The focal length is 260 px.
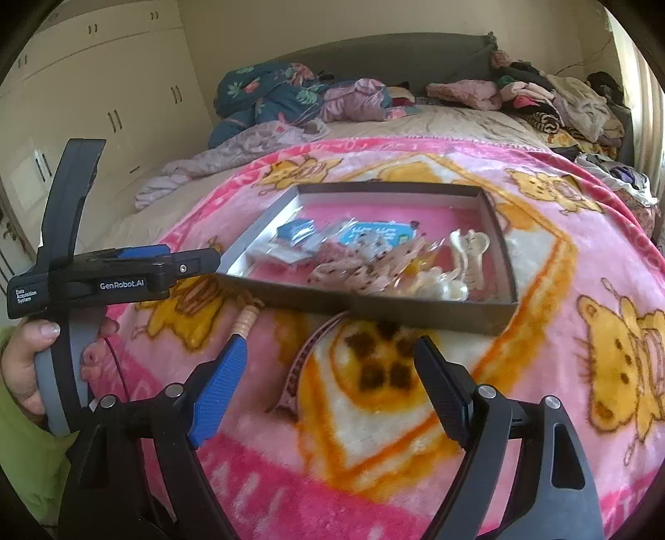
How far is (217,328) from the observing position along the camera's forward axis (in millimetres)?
256

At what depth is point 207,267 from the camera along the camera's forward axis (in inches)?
6.86

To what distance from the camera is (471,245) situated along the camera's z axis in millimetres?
218

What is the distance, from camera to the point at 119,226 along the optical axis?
792 mm

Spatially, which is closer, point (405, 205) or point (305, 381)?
point (305, 381)

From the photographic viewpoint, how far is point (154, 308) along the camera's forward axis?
0.295 m

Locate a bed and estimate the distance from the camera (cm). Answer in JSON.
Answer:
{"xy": [437, 121], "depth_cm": 91.0}

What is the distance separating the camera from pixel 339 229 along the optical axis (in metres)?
0.305

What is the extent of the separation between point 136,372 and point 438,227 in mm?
429

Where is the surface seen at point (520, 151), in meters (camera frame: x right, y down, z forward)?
(0.532, -0.339, 0.503)

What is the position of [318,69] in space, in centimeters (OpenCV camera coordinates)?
(-9.2, -166.8, 160.3)

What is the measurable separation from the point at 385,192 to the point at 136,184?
2.193 m

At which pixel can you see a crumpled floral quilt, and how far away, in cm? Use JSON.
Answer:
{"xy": [266, 92], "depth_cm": 110.2}

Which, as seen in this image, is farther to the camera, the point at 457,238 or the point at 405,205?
the point at 405,205

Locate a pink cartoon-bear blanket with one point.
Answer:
[582, 258]

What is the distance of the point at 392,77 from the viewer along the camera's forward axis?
4.808 ft

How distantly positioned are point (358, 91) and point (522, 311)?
1.267 m

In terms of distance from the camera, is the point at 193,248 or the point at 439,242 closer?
the point at 439,242

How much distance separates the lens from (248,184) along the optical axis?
0.599 metres

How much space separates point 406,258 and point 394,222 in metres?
0.134
